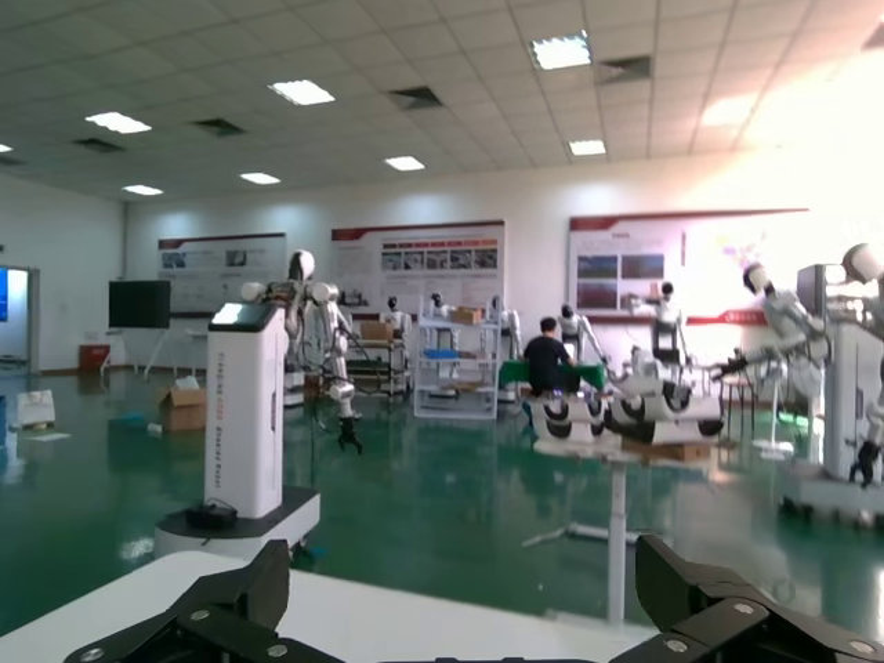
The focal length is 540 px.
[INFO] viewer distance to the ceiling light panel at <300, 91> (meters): 4.984
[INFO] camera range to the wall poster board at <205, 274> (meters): 7.362
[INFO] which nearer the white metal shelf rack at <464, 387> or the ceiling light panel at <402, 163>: white metal shelf rack
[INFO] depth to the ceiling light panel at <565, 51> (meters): 4.204
